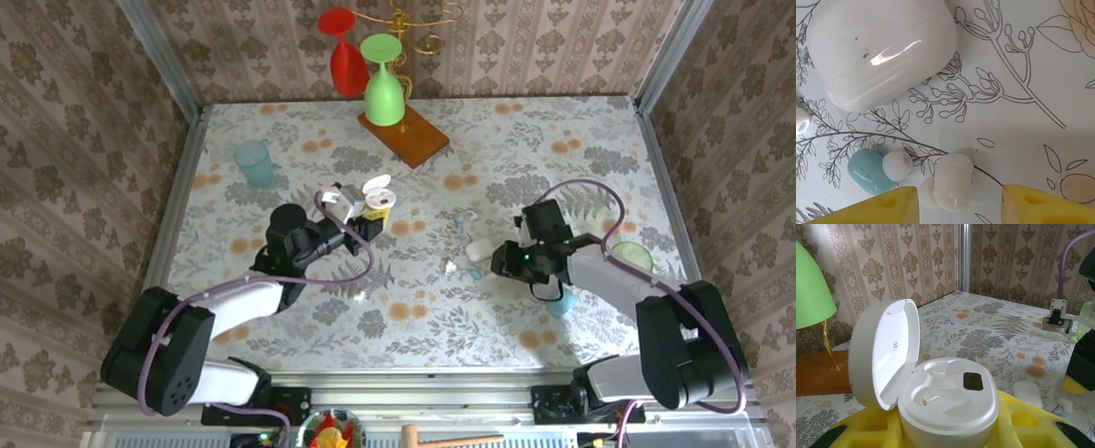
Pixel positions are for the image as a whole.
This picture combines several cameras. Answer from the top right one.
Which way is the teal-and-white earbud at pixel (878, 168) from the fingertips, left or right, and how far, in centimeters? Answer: 3.3 cm to the left
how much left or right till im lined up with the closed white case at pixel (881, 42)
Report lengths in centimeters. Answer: 2.6 cm to the left
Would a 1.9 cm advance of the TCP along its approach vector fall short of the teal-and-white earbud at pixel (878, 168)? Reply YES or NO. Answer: YES
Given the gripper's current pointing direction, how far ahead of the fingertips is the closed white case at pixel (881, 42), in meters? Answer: Roughly 0.031 m
